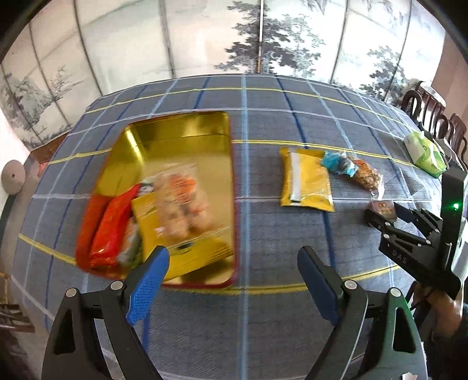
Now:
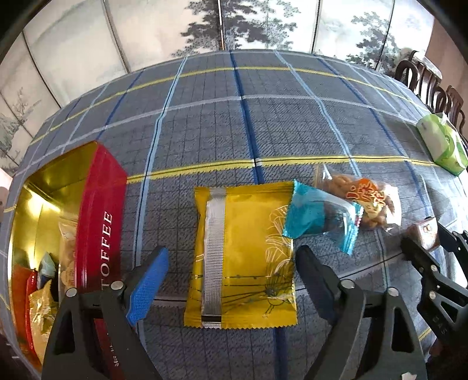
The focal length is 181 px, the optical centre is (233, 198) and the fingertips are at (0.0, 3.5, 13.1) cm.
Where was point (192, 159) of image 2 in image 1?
[271, 137]
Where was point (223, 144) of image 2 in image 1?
[287, 133]
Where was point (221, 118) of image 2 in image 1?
[282, 120]
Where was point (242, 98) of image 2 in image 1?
[293, 111]
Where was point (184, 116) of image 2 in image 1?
[258, 115]
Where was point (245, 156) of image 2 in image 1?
[299, 141]
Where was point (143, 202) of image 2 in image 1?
[246, 153]
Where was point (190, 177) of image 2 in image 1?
[272, 145]
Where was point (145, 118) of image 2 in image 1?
[230, 110]
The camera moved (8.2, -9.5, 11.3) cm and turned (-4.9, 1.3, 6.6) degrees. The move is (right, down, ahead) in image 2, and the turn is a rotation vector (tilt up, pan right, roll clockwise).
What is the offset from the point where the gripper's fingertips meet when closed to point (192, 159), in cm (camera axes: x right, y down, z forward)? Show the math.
Same point in image 1: (271, 137)
Lens distortion: too large to triangulate
Depth: about 15.9 cm
Right of the camera: about -3.7 cm
Down from the camera: about -3.6 cm
From the fingertips = (right, down, depth) - fingertips = (-3.7, -3.6, 15.9) - (0.0, 3.5, 13.1) = (-3.7, -7.1, 2.8) cm
If I closed now, would that point be between the fingertips? no
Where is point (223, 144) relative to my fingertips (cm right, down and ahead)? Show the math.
Same point in image 1: (287, 133)
Lens distortion: too large to triangulate
Depth: about 16.6 cm
Right of the camera: about -0.9 cm
Down from the camera: about -5.2 cm
From the fingertips = (right, down, depth) - fingertips = (-0.9, -5.2, 16.6) - (0.0, 3.5, 13.1) = (-0.9, -8.7, 3.5) cm
If I closed now, would that point be between the fingertips? no
